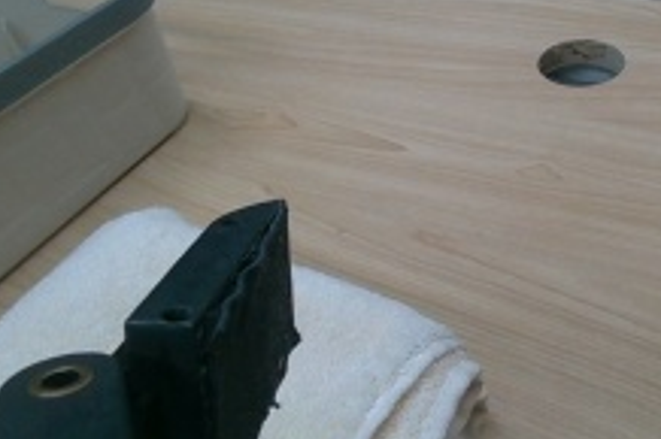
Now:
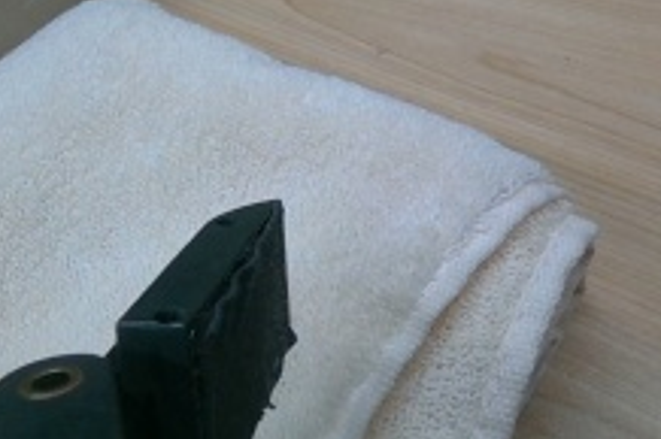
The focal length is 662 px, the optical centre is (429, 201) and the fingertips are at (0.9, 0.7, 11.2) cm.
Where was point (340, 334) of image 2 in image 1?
out of view
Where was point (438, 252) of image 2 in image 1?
[375, 389]
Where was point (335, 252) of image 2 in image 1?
[308, 392]
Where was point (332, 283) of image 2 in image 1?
[307, 412]
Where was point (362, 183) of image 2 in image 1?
[326, 344]
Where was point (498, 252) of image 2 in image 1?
[414, 387]
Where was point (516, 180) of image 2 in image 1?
[426, 338]
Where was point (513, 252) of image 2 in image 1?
[424, 387]
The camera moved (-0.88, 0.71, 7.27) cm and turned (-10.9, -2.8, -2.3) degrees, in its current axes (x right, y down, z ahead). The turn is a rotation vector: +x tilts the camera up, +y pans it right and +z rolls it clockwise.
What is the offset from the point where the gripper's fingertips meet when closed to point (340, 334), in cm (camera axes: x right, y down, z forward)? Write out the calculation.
In image 1: out of view, so can't triangulate
Depth ≈ 11.6 cm
Right of the camera = (x - centre x) · depth / focal length = (340 - 429) · 11.6 / 662 = -1.6 cm
Down from the camera = (y - centre y) · depth / focal length = (334 - 201) · 11.6 / 662 = 2.3 cm
From the fingertips = (right, down, depth) - fingertips = (-1.6, 2.3, 11.6) - (0.9, 0.7, 11.2) = (-2.5, 1.6, 0.4) cm
Would the fingertips close on that exact spot? maybe
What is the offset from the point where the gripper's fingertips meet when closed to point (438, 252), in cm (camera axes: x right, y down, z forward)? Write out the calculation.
In image 1: (375, 389)
Lens distortion: small
Without the rotation = (375, 389) rotated by (10.9, 2.8, 2.3) degrees = (404, 256)
Shift in x = 404 - 438 = -34 px
Pixels from centre = 404 - 429 = -25 px
Depth = (focal length · move right - pixels from centre · move ahead) / shift = (662 · (-0.88) - (-25) · 7.27) / (-34) = (-582.56 - (-181.75)) / (-34) = -400.81 / (-34) = 11.8 cm
Right of the camera = (x - centre x) · depth / focal length = (438 - 429) · 11.8 / 662 = 0.2 cm
Down from the camera = (y - centre y) · depth / focal length = (252 - 201) · 11.8 / 662 = 0.9 cm
From the fingertips = (right, down, depth) - fingertips = (0.2, 0.9, 11.8) - (0.9, 0.7, 11.2) = (-0.7, 0.2, 0.6) cm
Would the fingertips close on that exact spot? yes
